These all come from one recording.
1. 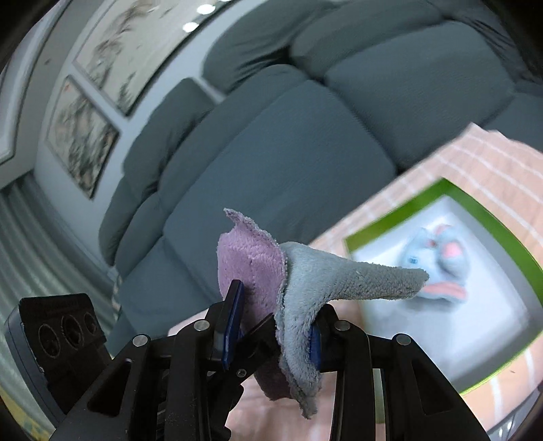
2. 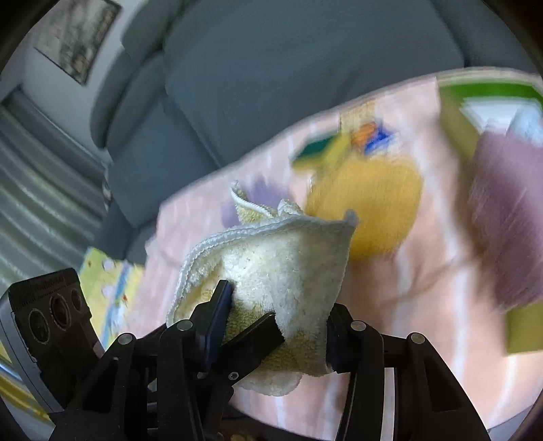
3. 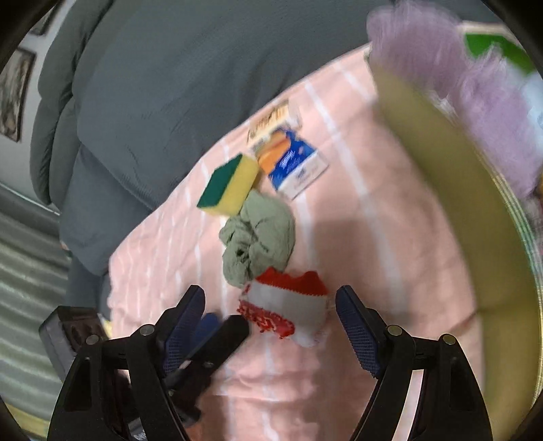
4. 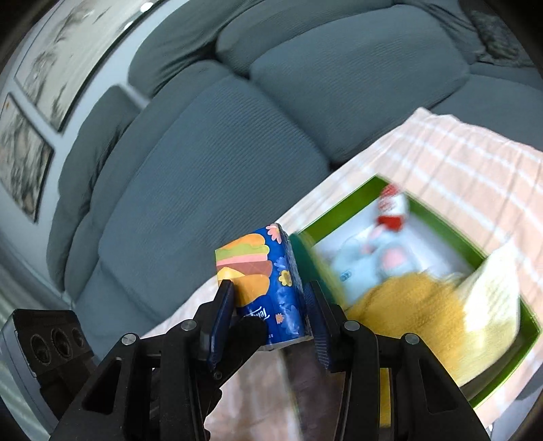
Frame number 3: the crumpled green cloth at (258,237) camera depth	19 centimeters
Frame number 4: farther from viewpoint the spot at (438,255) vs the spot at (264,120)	The spot at (264,120)
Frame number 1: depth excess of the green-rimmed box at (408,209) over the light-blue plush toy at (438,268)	10 centimeters
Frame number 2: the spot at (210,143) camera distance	49 centimeters
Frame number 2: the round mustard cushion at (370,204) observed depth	15 centimeters
